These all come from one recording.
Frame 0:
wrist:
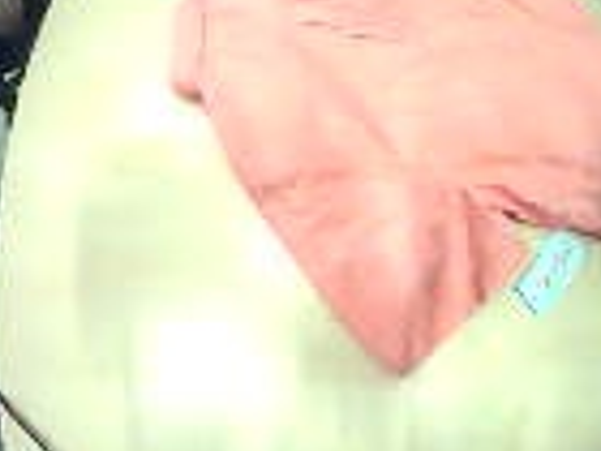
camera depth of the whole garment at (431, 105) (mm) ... 286
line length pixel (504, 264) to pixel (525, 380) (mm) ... 108
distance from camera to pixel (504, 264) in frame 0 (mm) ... 247
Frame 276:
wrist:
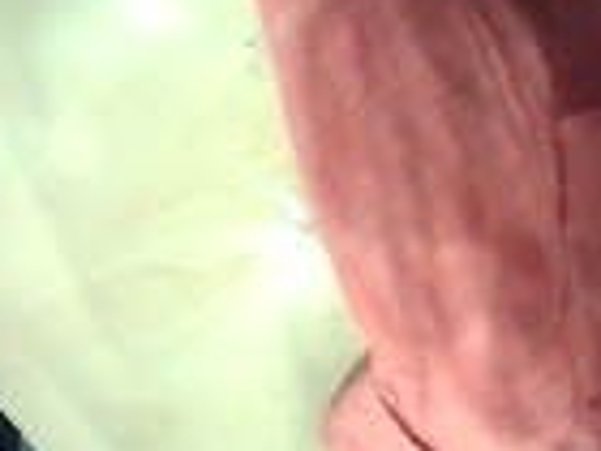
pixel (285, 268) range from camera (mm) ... 92
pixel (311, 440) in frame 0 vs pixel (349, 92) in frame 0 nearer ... pixel (311, 440) in frame 0
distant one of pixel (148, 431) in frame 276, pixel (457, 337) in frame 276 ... pixel (148, 431) in frame 276
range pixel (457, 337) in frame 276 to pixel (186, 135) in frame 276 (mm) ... 87
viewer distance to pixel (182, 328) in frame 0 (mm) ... 257
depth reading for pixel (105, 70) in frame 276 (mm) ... 82
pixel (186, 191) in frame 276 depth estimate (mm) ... 90
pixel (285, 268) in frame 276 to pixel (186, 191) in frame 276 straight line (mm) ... 36
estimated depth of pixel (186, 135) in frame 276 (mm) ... 85
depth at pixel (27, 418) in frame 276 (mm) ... 173
